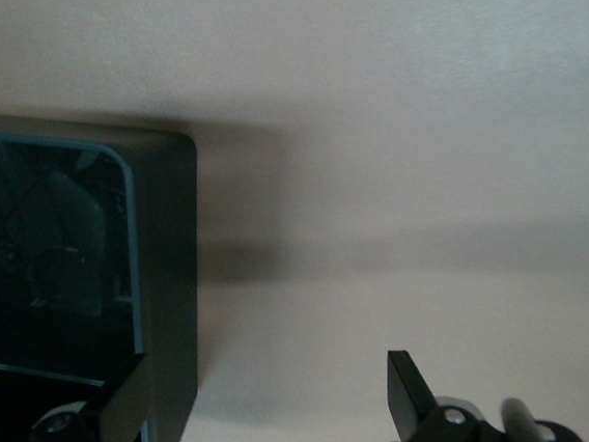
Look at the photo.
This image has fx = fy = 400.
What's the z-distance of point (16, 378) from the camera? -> About 34.2 centimetres.
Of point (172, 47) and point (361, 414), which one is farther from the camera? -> Point (361, 414).
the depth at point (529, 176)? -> About 24.4 centimetres.
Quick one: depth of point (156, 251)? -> About 19.9 centimetres.
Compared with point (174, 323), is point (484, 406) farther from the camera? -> Yes.
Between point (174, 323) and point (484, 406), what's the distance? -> About 23.8 centimetres.
